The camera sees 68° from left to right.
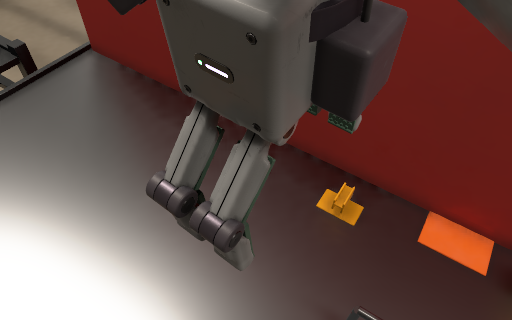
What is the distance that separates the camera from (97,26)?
3.165 feet

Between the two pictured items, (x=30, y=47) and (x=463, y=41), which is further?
(x=30, y=47)

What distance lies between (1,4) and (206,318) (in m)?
3.181

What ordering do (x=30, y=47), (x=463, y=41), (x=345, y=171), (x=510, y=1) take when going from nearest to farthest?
(x=510, y=1) < (x=463, y=41) < (x=345, y=171) < (x=30, y=47)

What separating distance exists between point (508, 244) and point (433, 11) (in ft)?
1.478

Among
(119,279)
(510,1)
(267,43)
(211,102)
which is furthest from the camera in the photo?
(119,279)

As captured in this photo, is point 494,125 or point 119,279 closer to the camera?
point 494,125

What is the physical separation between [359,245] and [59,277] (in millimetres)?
517

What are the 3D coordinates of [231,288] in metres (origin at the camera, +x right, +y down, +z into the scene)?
(-0.040, 0.212, 0.624)

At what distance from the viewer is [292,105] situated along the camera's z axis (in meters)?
0.146

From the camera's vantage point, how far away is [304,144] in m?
0.816

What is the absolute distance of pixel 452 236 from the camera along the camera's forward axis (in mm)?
699

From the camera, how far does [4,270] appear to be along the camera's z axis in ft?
2.070

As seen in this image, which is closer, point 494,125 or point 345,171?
point 494,125

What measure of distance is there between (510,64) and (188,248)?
0.560 meters

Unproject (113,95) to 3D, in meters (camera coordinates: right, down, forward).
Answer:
(-0.350, -0.159, 0.931)

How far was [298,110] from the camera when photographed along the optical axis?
0.154 metres

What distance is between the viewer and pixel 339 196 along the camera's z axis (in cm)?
70.8

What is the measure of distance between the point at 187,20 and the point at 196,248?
22.89 inches

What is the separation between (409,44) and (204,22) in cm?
50.4

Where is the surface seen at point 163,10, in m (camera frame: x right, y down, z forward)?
(-0.033, -0.054, 0.137)

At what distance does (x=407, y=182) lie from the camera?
2.372 feet

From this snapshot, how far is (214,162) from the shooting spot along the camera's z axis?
0.801m
